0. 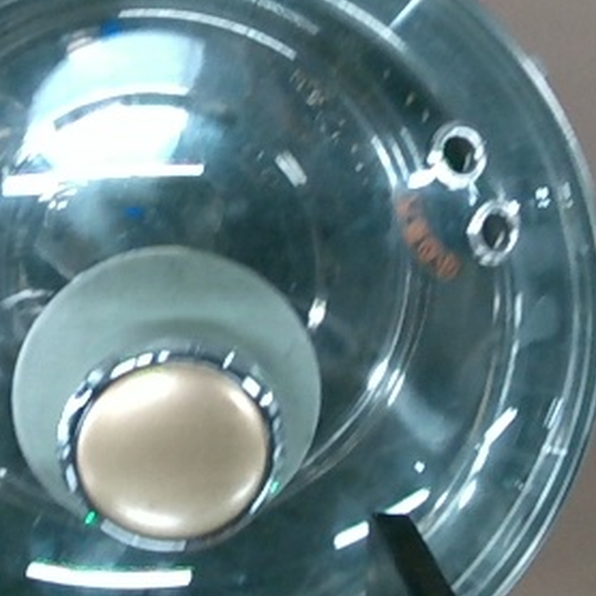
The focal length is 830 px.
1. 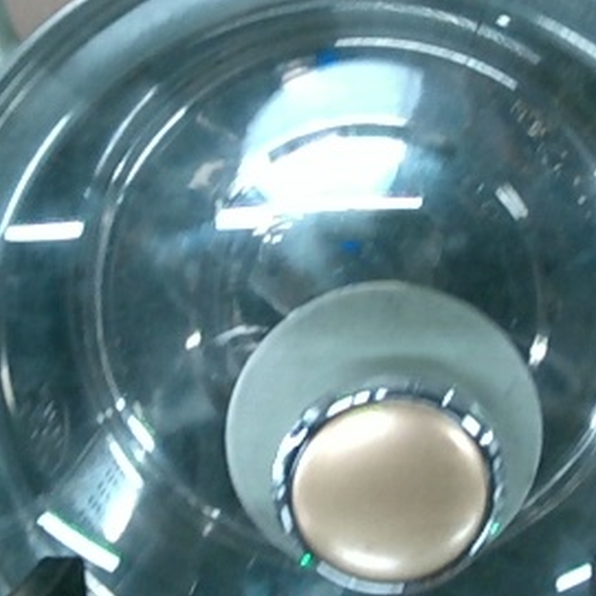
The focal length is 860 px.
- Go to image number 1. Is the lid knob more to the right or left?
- Right
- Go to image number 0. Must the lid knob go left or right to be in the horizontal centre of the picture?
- Right
